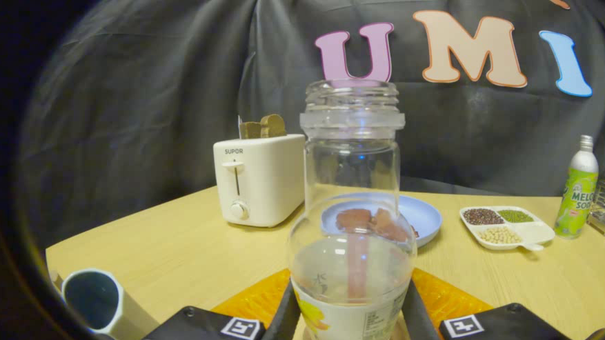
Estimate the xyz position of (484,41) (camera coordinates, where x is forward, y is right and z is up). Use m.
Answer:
(0.409, 0.516, 0.480)

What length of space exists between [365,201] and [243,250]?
0.292m

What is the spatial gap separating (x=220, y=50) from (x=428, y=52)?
0.839 meters

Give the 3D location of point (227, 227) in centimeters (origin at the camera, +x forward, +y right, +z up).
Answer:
(40.1, -14.7, -12.1)

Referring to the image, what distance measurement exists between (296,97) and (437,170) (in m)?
0.599

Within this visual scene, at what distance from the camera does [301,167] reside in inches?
18.45

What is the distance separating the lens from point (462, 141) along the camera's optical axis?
0.533m

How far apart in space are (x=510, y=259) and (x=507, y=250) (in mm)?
27

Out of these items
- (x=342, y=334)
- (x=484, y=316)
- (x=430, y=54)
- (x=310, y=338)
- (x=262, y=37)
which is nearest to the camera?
(x=484, y=316)

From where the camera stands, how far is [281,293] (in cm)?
10.7

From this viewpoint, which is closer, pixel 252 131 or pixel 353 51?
pixel 252 131

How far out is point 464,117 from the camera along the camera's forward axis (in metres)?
0.514

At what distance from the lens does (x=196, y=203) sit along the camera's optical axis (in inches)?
22.23

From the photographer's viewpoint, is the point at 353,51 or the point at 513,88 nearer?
the point at 513,88

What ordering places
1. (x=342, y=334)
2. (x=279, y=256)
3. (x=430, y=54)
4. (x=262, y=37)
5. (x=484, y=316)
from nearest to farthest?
1. (x=484, y=316)
2. (x=342, y=334)
3. (x=279, y=256)
4. (x=430, y=54)
5. (x=262, y=37)

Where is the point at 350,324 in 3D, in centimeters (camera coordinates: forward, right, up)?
(8.4, 1.8, -8.7)

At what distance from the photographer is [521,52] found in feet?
1.114

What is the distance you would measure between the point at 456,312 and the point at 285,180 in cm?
36.1

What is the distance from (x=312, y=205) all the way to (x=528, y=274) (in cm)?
29.0

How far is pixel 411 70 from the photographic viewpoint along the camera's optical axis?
1.893 ft

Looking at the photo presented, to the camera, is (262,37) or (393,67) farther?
(262,37)

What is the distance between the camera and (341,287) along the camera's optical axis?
3.23 inches

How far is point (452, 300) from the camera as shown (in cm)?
7.5
